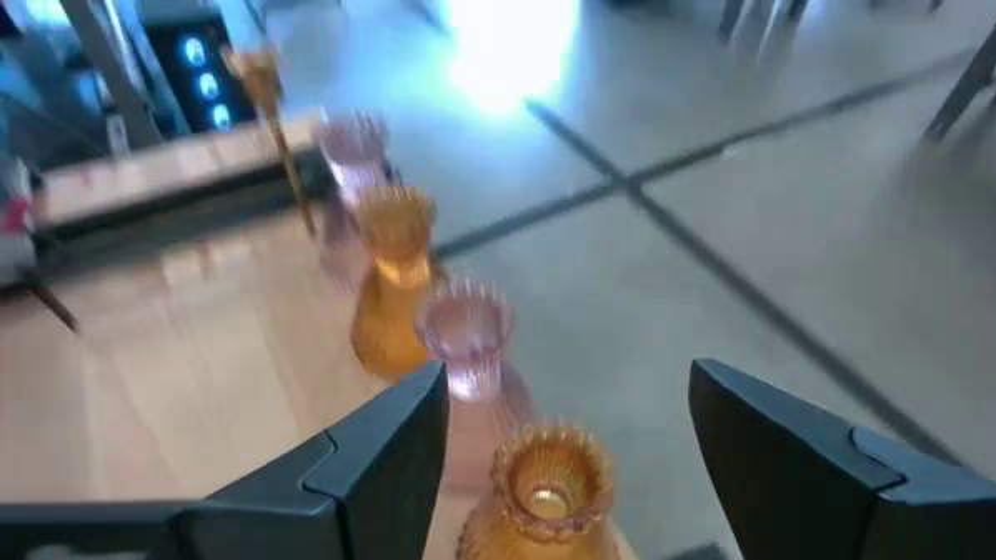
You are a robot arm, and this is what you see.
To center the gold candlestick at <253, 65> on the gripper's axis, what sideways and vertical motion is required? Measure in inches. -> Left by 6.9 in and up by 2.8 in
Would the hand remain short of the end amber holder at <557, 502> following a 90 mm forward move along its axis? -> No
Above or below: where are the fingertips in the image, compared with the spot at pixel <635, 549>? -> Above
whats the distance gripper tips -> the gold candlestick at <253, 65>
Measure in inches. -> ~12.5 in
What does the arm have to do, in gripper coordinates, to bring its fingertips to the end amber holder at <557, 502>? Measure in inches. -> Left by 0.1 in, down by 2.5 in and forward by 1.6 in
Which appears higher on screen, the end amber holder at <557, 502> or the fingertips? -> The fingertips
